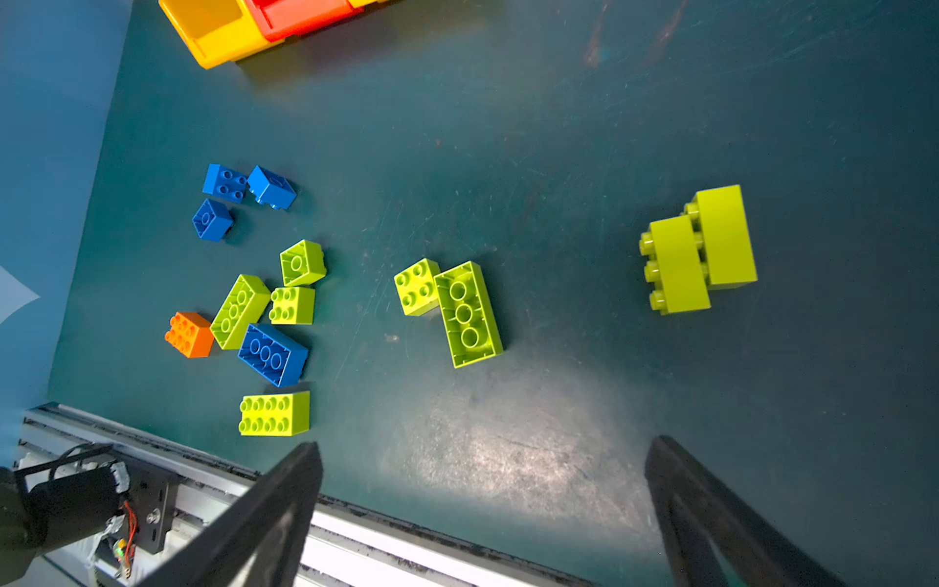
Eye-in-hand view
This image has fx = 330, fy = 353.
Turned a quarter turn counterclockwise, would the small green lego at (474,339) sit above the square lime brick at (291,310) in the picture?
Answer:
Yes
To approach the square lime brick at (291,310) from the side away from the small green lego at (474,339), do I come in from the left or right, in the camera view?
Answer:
Left
